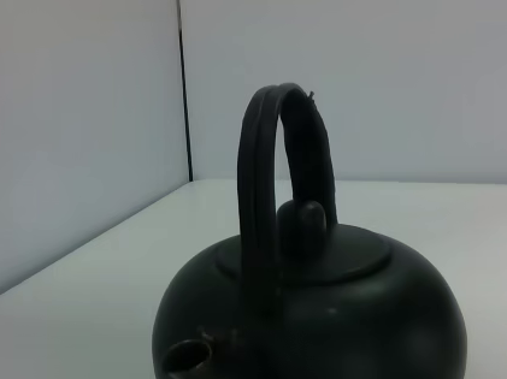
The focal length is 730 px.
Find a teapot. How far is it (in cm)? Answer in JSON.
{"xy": [310, 337], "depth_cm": 27.0}
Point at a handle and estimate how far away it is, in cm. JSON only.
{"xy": [307, 148], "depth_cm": 33.2}
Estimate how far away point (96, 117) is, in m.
0.655
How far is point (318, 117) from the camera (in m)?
0.323
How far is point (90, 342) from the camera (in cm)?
45.9
